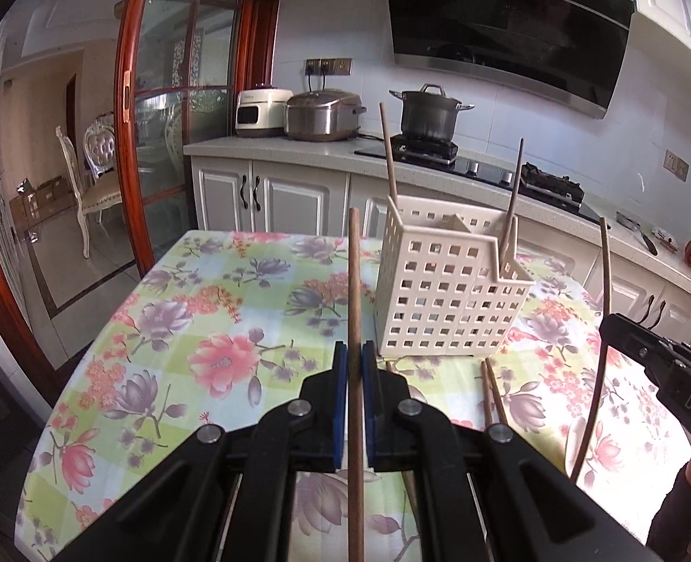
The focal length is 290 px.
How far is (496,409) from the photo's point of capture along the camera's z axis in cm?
24.2

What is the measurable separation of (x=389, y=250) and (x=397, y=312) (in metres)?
0.058

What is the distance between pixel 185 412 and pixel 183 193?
139.4 centimetres

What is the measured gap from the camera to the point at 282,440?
2.43 inches

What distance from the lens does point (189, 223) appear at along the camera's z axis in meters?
1.402

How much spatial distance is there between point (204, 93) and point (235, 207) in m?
0.725

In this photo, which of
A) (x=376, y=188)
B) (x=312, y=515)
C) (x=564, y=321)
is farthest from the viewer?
(x=376, y=188)

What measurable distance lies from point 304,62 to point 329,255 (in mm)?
1300

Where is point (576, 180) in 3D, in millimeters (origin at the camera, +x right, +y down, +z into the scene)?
(986, -429, 913)

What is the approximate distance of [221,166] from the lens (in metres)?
0.994

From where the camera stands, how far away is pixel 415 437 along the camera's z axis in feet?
0.220

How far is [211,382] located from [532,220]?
0.744m

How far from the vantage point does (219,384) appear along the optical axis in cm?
24.8

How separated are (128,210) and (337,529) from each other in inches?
52.13

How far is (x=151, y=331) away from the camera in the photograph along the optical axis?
290mm

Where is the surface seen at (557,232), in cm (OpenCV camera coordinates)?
(53.7, -12.2, 59.6)

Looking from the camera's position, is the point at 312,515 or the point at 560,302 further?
the point at 560,302

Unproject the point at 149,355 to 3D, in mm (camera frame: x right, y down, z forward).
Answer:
(-213, 81, 260)

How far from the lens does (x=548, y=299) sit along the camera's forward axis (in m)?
0.414

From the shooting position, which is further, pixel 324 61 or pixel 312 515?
pixel 324 61

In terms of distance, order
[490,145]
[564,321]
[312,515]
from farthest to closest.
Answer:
[490,145], [564,321], [312,515]

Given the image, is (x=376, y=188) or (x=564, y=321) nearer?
(x=564, y=321)

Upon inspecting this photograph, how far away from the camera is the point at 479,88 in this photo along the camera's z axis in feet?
3.050
